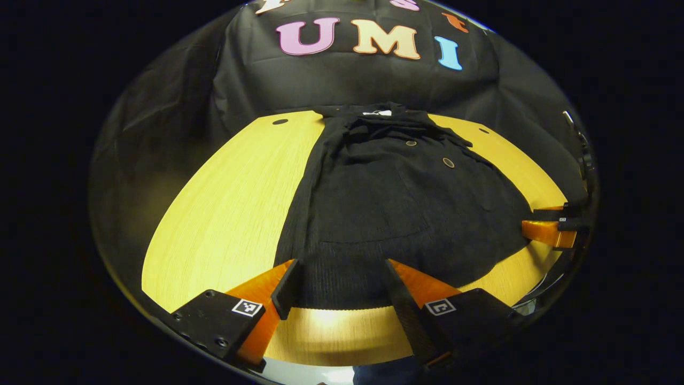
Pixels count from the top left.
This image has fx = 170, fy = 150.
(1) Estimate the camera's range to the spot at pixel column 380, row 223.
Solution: Approx. 16.5cm.
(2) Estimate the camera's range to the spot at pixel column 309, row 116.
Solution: Approx. 48.6cm.
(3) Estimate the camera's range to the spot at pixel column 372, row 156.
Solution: Approx. 24.8cm.
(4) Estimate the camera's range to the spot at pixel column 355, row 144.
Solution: Approx. 29.5cm.
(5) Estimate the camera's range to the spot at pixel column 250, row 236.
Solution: Approx. 15.7cm.
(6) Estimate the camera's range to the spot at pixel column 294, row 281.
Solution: Approx. 11.3cm.
